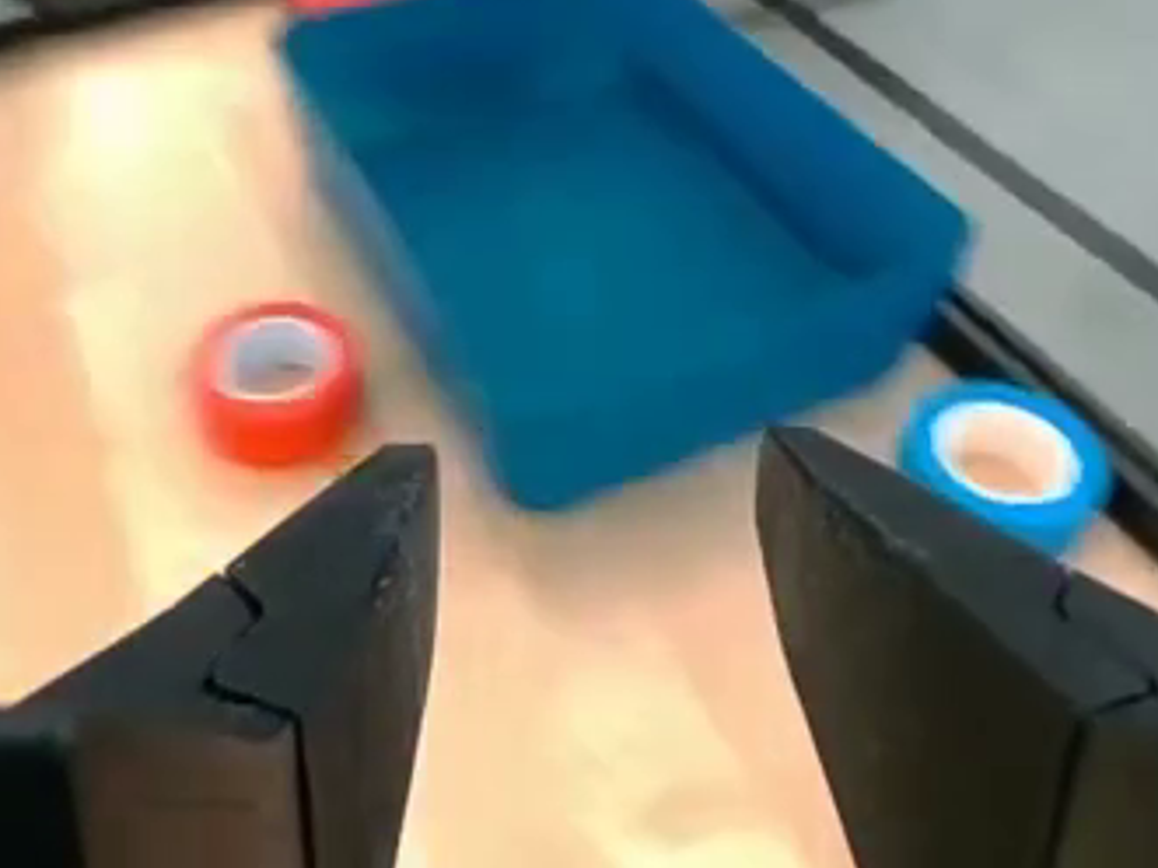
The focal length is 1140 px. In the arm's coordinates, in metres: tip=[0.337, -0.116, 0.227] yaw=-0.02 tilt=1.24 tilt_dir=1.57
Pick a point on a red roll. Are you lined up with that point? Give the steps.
Red roll: at (278, 383)
Going straight down, the gripper lands: below the picture
Offset right in the picture: about -0.098 m
Offset up in the picture: about 0.231 m
Picture right, in the arm's axes = (cos(yaw), sin(yaw)) = (cos(-0.02), sin(-0.02)) = (1.000, -0.020)
Picture up, in the arm's axes = (-sin(yaw), cos(yaw)) = (0.020, 1.000)
Move = offset right * picture right + offset up * picture up = -0.098 * (1.000, -0.020) + 0.231 * (0.020, 1.000) = (-0.093, 0.233) m
Goal = tip + move = (0.337, -0.116) + (-0.093, 0.233) = (0.244, 0.117) m
Distance to move = sqrt((-0.093)^2 + 0.233^2) = 0.251 m
Lined up (within 0.02 m)? 0.251 >= 0.02, so no
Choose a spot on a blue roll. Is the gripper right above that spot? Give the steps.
Blue roll: at (1002, 456)
Going straight down, the gripper lands: below the picture
Offset right in the picture: about 0.154 m
Offset up in the picture: about 0.183 m
Picture right, in the arm's axes = (cos(yaw), sin(yaw)) = (cos(-0.02), sin(-0.02)) = (1.000, -0.020)
Picture up, in the arm's axes = (-sin(yaw), cos(yaw)) = (0.020, 1.000)
Move = offset right * picture right + offset up * picture up = 0.154 * (1.000, -0.020) + 0.183 * (0.020, 1.000) = (0.158, 0.180) m
Goal = tip + move = (0.337, -0.116) + (0.158, 0.180) = (0.495, 0.064) m
Distance to move = sqrt(0.158^2 + 0.180^2) = 0.240 m
Lined up (within 0.02 m)? 0.240 >= 0.02, so no
